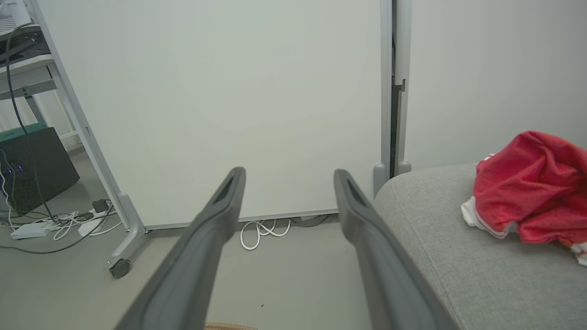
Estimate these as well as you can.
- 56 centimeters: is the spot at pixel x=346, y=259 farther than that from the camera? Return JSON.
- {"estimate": true}
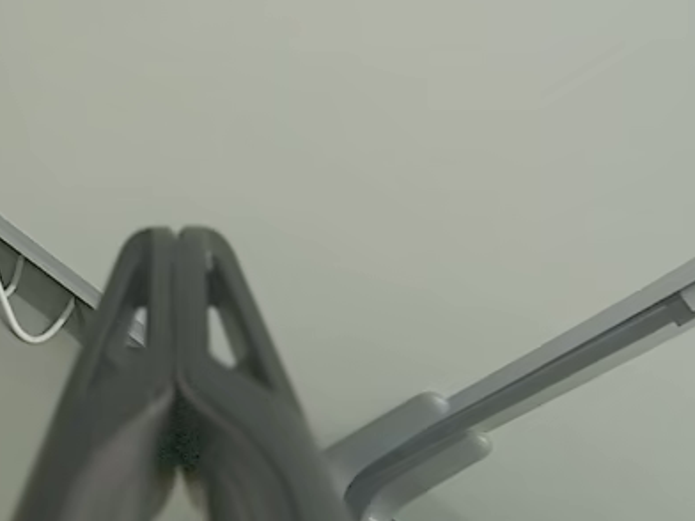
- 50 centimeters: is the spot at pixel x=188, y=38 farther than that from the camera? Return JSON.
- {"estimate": true}
